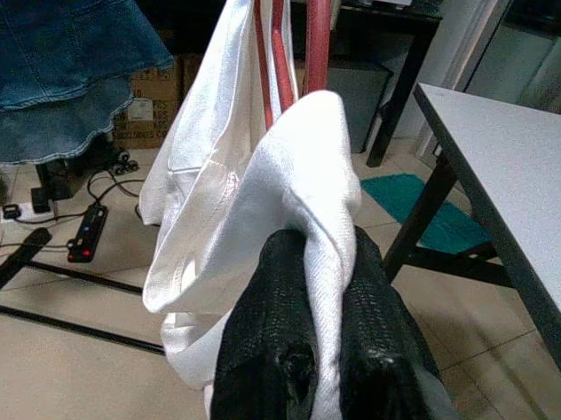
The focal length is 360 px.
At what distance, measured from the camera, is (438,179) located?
0.521 metres

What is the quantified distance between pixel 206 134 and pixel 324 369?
0.560ft

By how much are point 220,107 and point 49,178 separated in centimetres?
118.9

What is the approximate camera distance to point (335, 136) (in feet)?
0.250

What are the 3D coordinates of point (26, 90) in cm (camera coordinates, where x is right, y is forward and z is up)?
(-39.9, 55.6, 18.8)

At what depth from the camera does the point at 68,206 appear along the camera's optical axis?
1.179 metres

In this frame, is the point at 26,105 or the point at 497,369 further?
the point at 497,369

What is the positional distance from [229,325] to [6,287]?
1.137 m

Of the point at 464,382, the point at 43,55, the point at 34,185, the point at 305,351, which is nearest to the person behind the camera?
the point at 305,351

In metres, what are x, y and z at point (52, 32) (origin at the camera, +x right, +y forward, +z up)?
(-0.351, 0.545, 0.275)

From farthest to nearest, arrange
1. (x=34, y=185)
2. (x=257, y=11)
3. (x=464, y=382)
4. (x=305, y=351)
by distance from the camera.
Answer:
(x=34, y=185) > (x=464, y=382) > (x=257, y=11) > (x=305, y=351)

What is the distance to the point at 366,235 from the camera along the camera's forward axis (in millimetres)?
78

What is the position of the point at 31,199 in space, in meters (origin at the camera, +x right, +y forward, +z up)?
(-0.765, 1.092, 0.032)

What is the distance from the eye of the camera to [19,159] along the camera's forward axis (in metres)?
0.620

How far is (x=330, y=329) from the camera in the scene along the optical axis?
62mm

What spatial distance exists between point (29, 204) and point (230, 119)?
1161mm

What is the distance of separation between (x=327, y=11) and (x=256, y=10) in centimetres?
10.3

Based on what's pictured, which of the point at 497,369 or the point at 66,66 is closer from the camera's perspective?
the point at 66,66

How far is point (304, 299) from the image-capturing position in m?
0.063

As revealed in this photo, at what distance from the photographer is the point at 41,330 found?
34.33 inches

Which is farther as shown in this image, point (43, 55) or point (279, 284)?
point (43, 55)

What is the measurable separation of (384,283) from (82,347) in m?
0.981

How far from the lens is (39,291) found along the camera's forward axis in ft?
3.103
